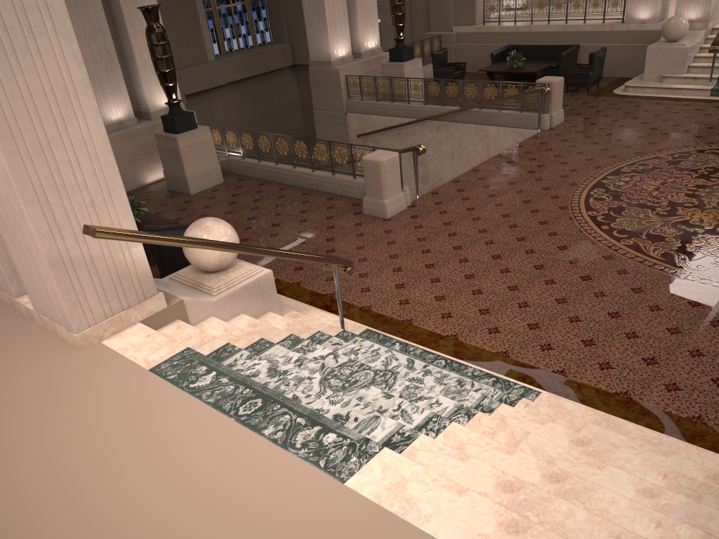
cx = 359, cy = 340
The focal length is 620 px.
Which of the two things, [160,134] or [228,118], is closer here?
[160,134]

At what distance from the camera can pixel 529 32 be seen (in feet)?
50.4

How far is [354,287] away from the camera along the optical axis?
6951 millimetres

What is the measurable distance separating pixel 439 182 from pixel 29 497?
1162 centimetres

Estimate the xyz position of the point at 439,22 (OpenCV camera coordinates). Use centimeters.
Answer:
(218, -870, 1694)

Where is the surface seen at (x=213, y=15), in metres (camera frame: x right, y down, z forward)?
(-4.59, -10.20, 19.42)

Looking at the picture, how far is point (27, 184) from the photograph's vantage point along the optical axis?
3.91m

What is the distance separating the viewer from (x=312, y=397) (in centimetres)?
395

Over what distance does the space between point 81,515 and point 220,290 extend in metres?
2.64

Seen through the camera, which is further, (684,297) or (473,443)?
(684,297)

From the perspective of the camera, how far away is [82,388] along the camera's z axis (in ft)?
13.3

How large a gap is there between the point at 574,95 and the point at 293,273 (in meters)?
9.25

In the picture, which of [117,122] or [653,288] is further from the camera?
[117,122]

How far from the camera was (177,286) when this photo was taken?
18.2 feet

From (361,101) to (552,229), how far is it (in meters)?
7.80

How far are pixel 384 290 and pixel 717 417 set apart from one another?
3.46 metres

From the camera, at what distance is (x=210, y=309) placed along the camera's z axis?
5.26 meters

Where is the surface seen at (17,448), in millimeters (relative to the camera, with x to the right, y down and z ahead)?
(-1996, 629, 3614)

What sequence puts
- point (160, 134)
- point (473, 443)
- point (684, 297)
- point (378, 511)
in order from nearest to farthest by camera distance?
point (378, 511)
point (473, 443)
point (684, 297)
point (160, 134)

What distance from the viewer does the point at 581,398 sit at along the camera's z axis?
4937 mm

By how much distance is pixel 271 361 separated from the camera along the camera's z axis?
4584 mm

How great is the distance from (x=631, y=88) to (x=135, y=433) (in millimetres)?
13098

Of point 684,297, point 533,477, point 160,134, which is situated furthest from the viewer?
point 160,134
